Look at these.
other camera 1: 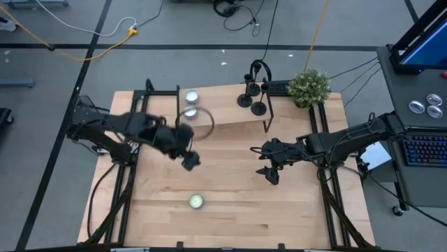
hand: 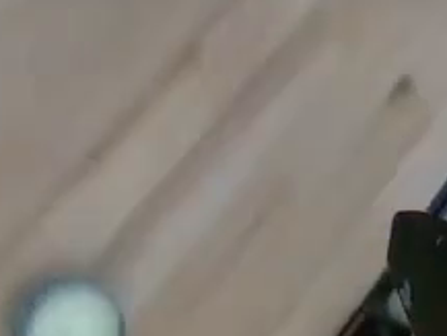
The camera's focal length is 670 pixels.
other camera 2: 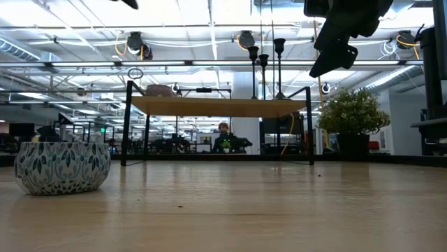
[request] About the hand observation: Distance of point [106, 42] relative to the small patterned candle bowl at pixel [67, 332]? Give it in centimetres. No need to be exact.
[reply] approximately 17 centimeters
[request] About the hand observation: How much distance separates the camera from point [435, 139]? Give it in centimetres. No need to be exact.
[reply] approximately 55 centimeters
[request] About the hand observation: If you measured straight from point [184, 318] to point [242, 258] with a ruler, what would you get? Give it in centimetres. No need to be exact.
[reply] approximately 6 centimeters
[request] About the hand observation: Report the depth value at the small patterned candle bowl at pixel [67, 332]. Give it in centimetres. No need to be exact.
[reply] approximately 35 centimeters
